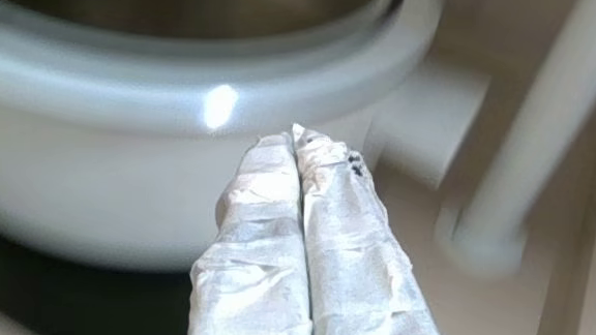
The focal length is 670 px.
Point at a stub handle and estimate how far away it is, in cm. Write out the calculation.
Pixel: (430, 120)
Endpoints: (383, 99), (466, 136)
Size in the image = √((466 − 383)² + (136 − 99)²) = 91 px
True size ≈ 4.7 cm
Depth = focal length × true size ÷ size in the image = 670 × 4.7 ÷ 91 = 34.6 cm
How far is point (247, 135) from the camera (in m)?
0.31
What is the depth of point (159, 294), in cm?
35.5
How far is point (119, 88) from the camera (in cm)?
27.9
